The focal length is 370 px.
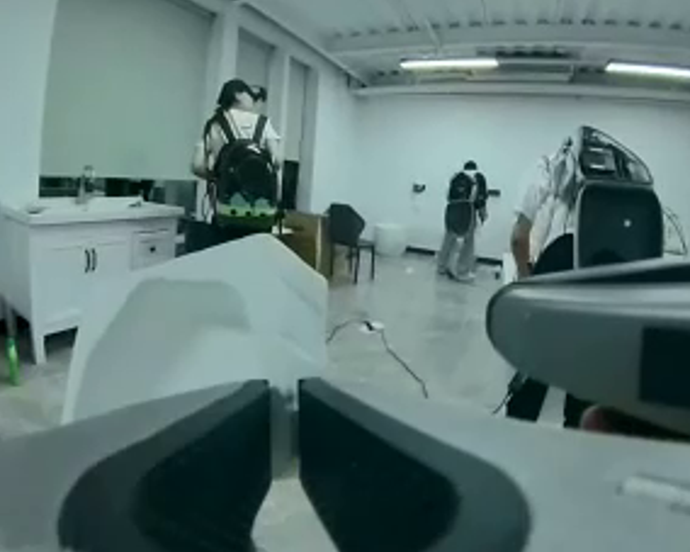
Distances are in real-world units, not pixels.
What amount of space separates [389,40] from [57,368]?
431.5 cm

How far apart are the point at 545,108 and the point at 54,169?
5364 millimetres

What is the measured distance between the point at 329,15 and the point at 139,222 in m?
2.985

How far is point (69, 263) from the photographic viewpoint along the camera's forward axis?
1529 mm

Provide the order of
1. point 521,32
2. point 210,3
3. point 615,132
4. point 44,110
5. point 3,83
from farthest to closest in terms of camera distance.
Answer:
point 615,132
point 521,32
point 210,3
point 44,110
point 3,83

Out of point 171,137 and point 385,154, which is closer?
point 171,137

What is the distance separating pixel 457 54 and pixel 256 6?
259.0cm

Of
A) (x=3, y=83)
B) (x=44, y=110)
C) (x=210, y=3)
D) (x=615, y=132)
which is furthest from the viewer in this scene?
(x=615, y=132)

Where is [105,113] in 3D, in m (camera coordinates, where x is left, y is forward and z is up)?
(1.613, 1.976, 1.069)

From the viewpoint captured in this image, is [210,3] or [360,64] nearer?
[210,3]

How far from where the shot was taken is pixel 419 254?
537.6 cm

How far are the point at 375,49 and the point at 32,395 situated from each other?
4392 mm

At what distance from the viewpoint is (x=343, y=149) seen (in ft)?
16.755

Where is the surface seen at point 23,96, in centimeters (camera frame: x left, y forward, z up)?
(175.0, 136.5, 92.9)

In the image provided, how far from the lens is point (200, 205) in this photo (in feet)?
9.900

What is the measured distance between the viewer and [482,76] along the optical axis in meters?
4.340

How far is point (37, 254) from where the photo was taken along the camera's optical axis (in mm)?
1360

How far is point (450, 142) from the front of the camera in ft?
15.849

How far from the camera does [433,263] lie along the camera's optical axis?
4.987 m

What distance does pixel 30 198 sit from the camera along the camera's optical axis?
1.587 metres

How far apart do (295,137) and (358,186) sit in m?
1.409

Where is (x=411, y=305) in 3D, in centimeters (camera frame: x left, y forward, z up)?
(-58.2, 328.5, -25.9)

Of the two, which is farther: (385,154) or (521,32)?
(385,154)
